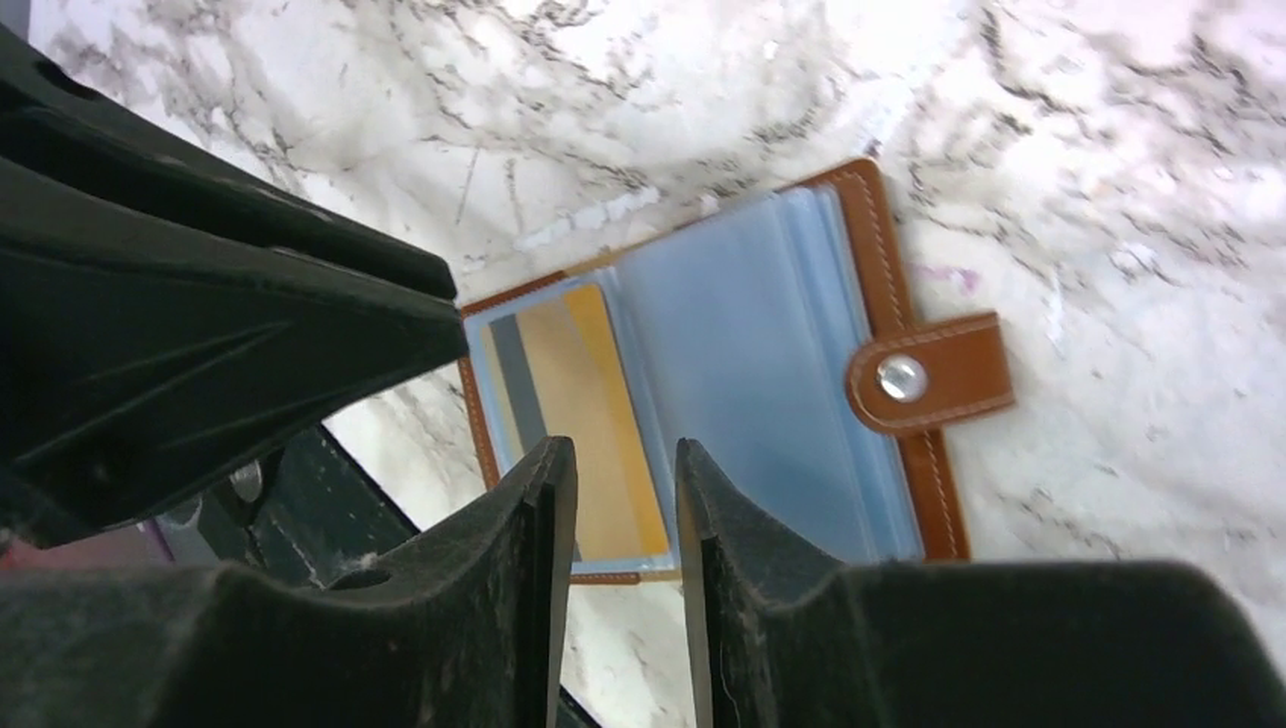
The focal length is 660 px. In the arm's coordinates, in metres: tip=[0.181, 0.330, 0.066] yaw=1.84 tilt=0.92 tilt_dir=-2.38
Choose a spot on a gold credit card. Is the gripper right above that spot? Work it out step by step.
Gold credit card: pixel (551, 355)
Going straight down, the gripper lands at: (713, 420)
Gap right in the picture ≈ -0.055 m
Gap up in the picture ≈ 0.017 m
Picture right, in the arm's axes = (cos(yaw), sin(yaw)) = (cos(1.84), sin(1.84)) = (-0.266, 0.964)
Picture up, in the arm's axes = (-sin(yaw), cos(yaw)) = (-0.964, -0.266)
Move = gap right × picture right + gap up × picture up = -0.055 × (-0.266, 0.964) + 0.017 × (-0.964, -0.266) = (-0.002, -0.058) m
New position = tip + move = (0.181, 0.330) + (-0.002, -0.058) = (0.179, 0.272) m
Distance to move = √((-0.002)² + (-0.058)²) = 0.058 m
Lined up (within 0.02 m)? 0.058 ≥ 0.02, so no
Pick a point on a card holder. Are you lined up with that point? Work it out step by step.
Card holder: pixel (734, 337)
Going straight down, the gripper lands at: (713, 420)
Gap right in the picture ≈ 0.007 m
Gap up in the picture ≈ 0.024 m
Picture right, in the arm's axes = (cos(yaw), sin(yaw)) = (cos(1.84), sin(1.84)) = (-0.266, 0.964)
Picture up, in the arm's axes = (-sin(yaw), cos(yaw)) = (-0.964, -0.266)
Move = gap right × picture right + gap up × picture up = 0.007 × (-0.266, 0.964) + 0.024 × (-0.964, -0.266) = (-0.025, 0.000) m
New position = tip + move = (0.181, 0.330) + (-0.025, 0.000) = (0.156, 0.330) m
Distance to move = √((-0.025)² + 0.000²) = 0.025 m
Lined up (within 0.02 m)? 0.025 ≥ 0.02, so no
